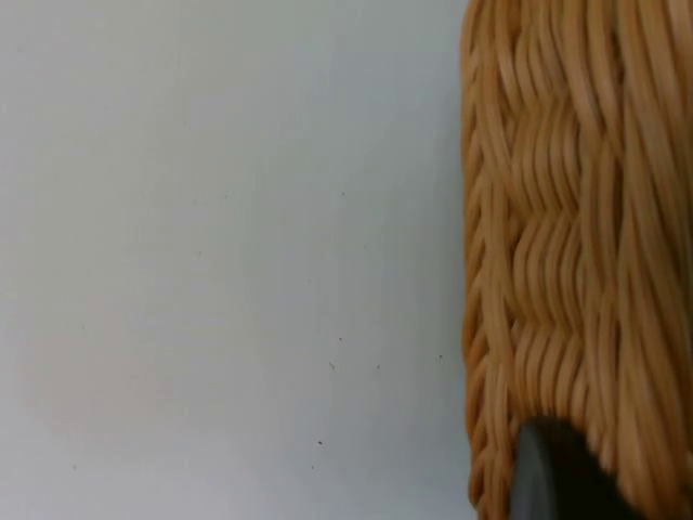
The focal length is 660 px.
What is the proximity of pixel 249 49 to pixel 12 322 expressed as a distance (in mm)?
96

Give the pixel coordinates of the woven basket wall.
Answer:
(574, 250)

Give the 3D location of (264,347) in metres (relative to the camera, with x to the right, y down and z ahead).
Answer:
(-0.025, 0.022, 0.195)

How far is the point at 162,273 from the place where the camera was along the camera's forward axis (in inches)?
7.13

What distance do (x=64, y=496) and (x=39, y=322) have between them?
44 millimetres

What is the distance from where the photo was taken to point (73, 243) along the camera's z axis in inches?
6.71

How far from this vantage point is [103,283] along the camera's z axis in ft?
0.573

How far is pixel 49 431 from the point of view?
16.9 centimetres

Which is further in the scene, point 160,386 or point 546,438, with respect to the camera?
point 160,386

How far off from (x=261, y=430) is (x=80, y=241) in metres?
0.073

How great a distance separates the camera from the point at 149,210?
179 millimetres

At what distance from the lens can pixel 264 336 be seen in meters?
0.195

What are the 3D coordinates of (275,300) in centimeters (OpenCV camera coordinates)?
(-2.2, 0.8, 19.6)

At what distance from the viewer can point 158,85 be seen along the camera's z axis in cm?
17.7

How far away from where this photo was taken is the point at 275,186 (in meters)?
0.194

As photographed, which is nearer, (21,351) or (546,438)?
(546,438)

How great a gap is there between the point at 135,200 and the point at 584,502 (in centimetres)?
13.4

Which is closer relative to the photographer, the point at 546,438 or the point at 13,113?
the point at 546,438
